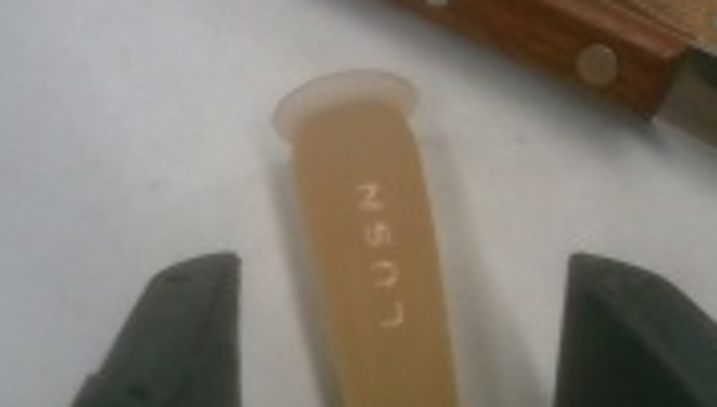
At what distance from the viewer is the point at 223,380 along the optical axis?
8.8cm

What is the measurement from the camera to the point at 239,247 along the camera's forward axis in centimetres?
13.0

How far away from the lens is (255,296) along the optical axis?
12.7 centimetres

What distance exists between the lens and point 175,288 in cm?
9.0

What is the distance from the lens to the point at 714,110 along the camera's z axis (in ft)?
0.415

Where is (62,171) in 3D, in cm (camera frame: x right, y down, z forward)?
(-4.7, -0.5, 13.7)

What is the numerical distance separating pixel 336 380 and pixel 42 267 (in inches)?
1.89

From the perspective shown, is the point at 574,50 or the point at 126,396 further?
the point at 574,50

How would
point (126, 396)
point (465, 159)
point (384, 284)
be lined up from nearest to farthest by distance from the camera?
point (126, 396) < point (384, 284) < point (465, 159)

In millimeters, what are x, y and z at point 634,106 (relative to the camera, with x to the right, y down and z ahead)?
(40, -14, 129)

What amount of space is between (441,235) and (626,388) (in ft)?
0.172

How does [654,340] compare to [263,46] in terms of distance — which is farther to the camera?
[263,46]

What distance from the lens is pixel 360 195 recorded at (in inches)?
4.62

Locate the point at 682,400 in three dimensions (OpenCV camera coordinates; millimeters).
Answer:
(26, 16, 71)

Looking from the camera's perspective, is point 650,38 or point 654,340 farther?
point 650,38

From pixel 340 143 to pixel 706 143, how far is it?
0.184 feet

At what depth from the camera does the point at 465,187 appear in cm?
13.3

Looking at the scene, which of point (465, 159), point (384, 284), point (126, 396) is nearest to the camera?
point (126, 396)

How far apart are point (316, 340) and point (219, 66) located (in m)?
0.049

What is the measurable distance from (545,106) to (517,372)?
1.68 inches

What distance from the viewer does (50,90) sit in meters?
0.144

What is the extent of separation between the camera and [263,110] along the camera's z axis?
0.140 metres
